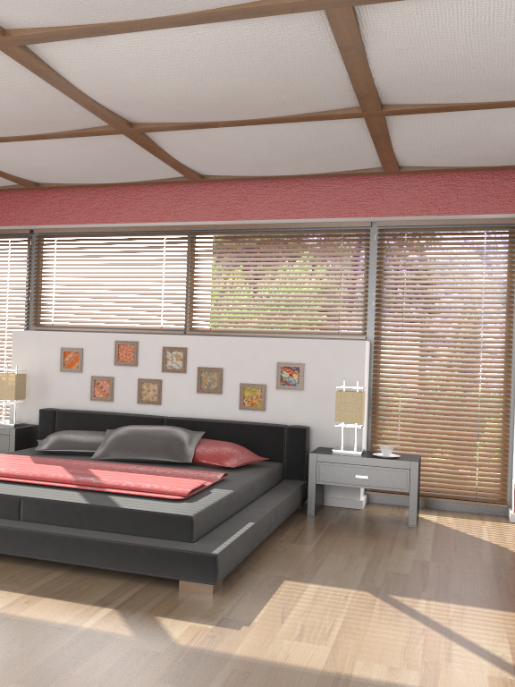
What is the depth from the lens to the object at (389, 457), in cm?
530.7
